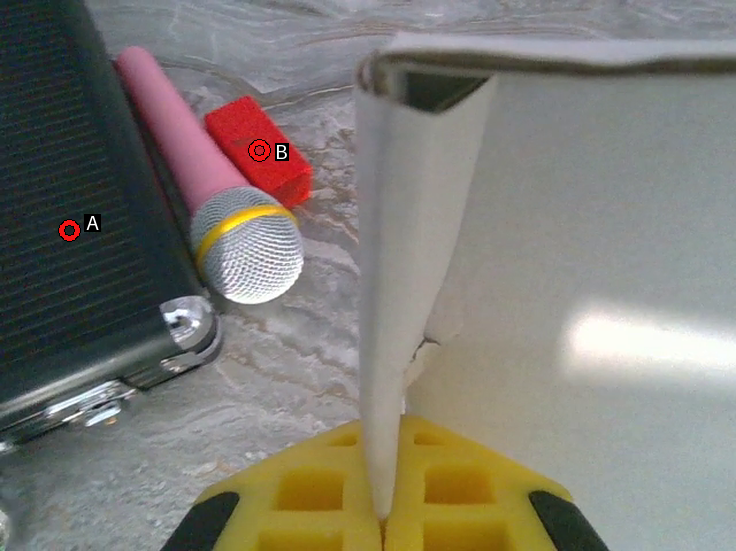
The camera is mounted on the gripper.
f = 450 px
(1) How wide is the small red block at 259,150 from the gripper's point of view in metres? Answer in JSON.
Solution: {"estimate_m": 0.032}
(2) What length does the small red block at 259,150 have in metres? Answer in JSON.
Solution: {"estimate_m": 0.067}
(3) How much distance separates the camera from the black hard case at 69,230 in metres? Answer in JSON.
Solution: {"estimate_m": 0.169}
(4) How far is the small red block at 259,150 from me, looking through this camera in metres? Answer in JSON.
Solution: {"estimate_m": 0.239}
